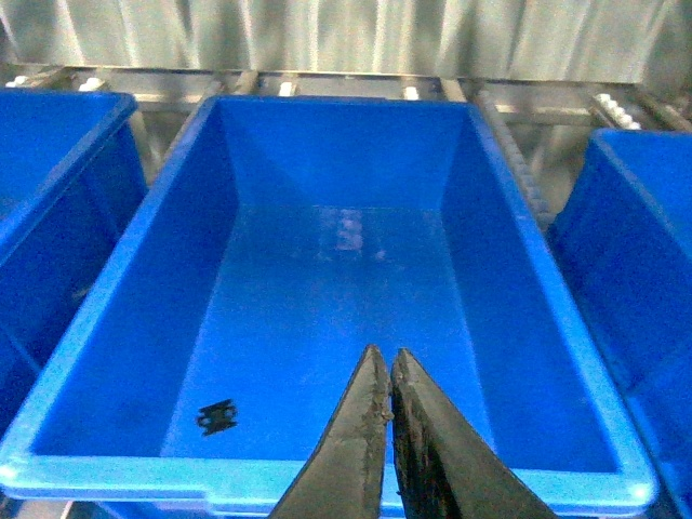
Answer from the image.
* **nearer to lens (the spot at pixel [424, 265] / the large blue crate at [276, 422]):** large blue crate at [276, 422]
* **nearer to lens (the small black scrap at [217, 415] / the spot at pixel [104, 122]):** small black scrap at [217, 415]
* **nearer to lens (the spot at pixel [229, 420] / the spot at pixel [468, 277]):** spot at pixel [229, 420]
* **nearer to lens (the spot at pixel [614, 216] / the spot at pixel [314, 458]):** spot at pixel [314, 458]
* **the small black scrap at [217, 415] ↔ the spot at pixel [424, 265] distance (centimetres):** 32.5
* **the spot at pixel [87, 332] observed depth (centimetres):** 28.1
